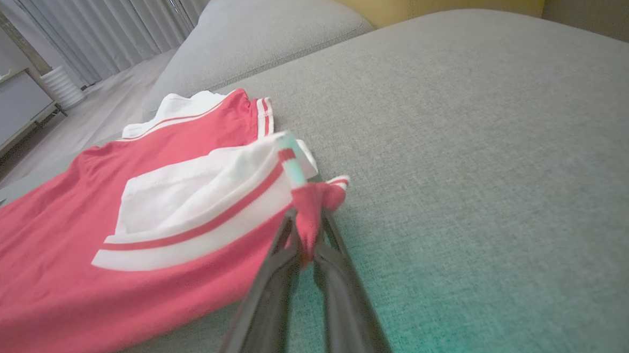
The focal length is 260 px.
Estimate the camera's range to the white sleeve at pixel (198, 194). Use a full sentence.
Seen from the camera, the white sleeve at pixel (198, 194) lies at a depth of 0.148 meters.
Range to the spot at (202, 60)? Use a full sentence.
The z-distance from the camera to the spot at (202, 60) is 0.598 meters.
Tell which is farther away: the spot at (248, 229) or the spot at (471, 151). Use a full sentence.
As for the spot at (248, 229) and the spot at (471, 151), the farther away is the spot at (471, 151).
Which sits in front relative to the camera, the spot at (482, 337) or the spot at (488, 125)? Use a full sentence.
In the comparison between the spot at (482, 337) and the spot at (488, 125), the closer to the camera is the spot at (482, 337).
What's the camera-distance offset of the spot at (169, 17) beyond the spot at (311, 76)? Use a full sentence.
The depth of the spot at (169, 17) exceeds that of the spot at (311, 76) by 2.705 meters.
